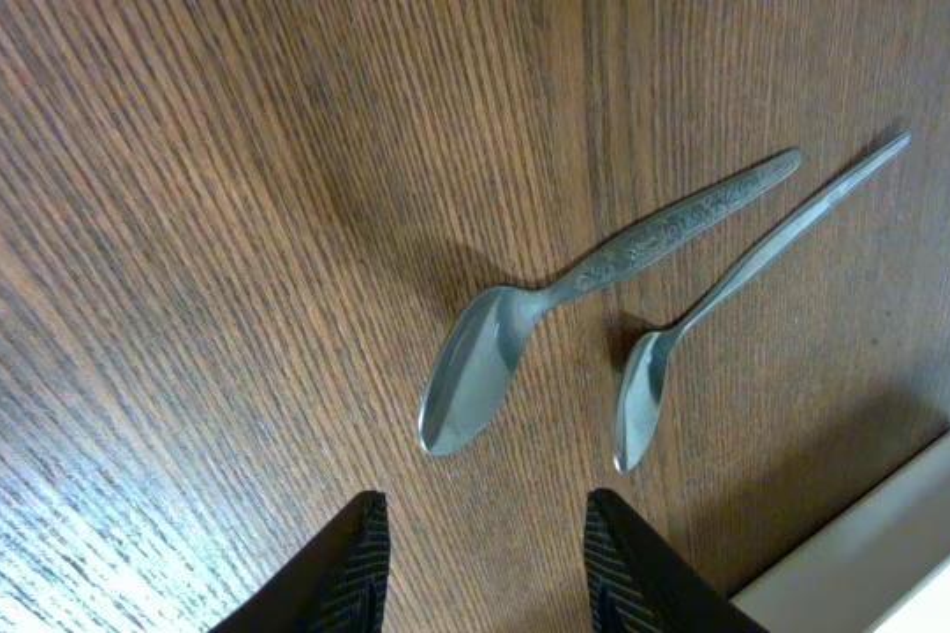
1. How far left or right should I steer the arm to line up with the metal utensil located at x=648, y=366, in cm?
4.3 cm right
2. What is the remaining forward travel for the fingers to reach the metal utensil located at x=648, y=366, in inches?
2.4 in
